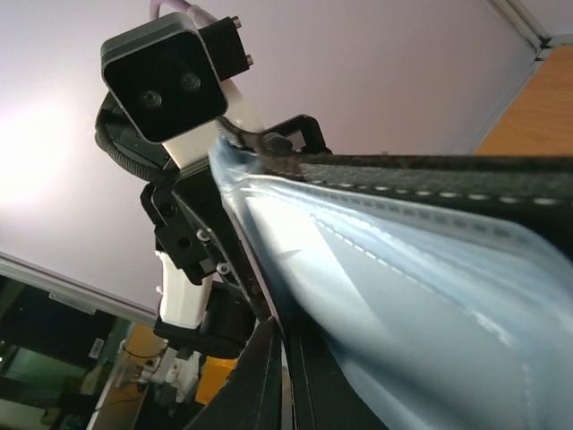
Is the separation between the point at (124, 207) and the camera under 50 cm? No.
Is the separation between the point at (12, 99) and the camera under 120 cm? Yes.
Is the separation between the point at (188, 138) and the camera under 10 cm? No.
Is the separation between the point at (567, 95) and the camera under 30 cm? No.
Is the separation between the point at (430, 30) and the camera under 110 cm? Yes.
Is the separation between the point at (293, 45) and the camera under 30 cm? No.
